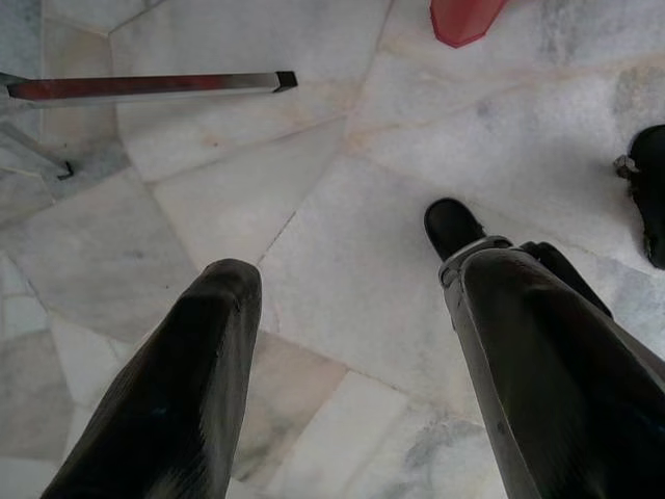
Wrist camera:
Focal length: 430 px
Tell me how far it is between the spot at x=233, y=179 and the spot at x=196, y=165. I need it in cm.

6.2 centimetres

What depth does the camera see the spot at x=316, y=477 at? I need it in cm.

75.2 centimetres

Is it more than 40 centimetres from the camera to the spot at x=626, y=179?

yes

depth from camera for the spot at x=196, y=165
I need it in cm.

66.3 centimetres

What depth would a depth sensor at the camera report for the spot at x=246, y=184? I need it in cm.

65.9 centimetres

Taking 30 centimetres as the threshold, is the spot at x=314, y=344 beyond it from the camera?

yes

